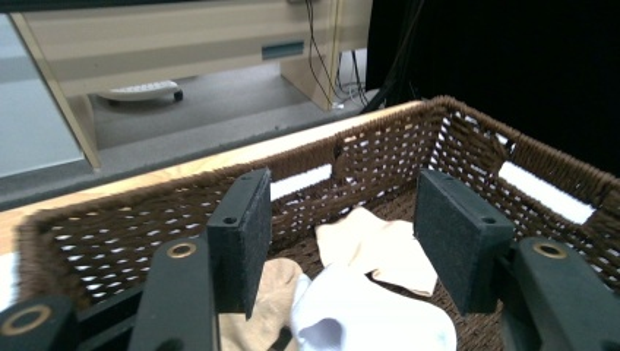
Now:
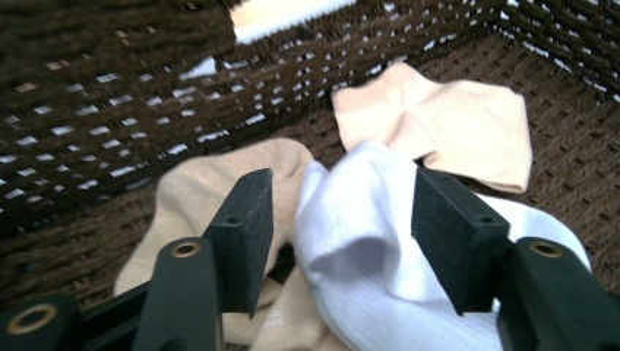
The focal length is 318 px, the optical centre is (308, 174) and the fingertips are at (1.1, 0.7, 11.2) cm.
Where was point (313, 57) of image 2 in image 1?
[304, 208]
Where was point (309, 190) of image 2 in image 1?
[299, 292]
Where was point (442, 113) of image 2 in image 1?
[384, 243]
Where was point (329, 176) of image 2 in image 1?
[312, 282]
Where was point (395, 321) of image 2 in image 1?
out of view
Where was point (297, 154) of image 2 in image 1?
[292, 268]
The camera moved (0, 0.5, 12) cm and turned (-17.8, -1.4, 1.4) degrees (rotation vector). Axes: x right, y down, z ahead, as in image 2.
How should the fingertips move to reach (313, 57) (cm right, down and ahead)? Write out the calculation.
In image 1: (304, 208)
Lens distortion: small
Corrected for the turn = (304, 208) rotated by (17.8, 1.4, -1.4) degrees = (311, 108)
Disparity in y = 108 - 57 = 51 px
Pixels from centre = 108 - 174 = -66 px
Depth = (focal length · move down - pixels from centre · move ahead) / disparity = (318 · 0.5 - (-66) · 12) / 51 = (159 - (-792)) / 51 = 951 / 51 = 18.6 cm
Right of the camera = (x - centre x) · depth / focal length = (313 - 308) · 18.6 / 318 = 0.3 cm
Down from the camera = (y - centre y) · depth / focal length = (57 - 174) · 18.6 / 318 = -6.8 cm
From the fingertips = (right, down, depth) - fingertips = (0.3, -6.8, 18.6) - (1.1, 0.7, 11.2) = (-0.8, -7.5, 7.4) cm
Would the fingertips close on that exact spot? no
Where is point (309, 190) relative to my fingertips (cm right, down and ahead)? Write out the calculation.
In image 1: (299, 292)
Lens distortion: small
Corrected for the turn = (299, 292) rotated by (17.8, 1.4, -1.4) degrees = (309, 188)
Disparity in y = 188 - 190 = -2 px, too small to triangulate
Depth ≈ 15.1 cm
Right of the camera = (x - centre x) · depth / focal length = (309 - 308) · 15.1 / 318 = 0.0 cm
Down from the camera = (y - centre y) · depth / focal length = (190 - 174) · 15.1 / 318 = 0.8 cm
From the fingertips = (right, down, depth) - fingertips = (0.0, 0.8, 15.1) - (1.1, 0.7, 11.2) = (-1.1, 0.1, 3.9) cm
Would the fingertips close on that exact spot? no
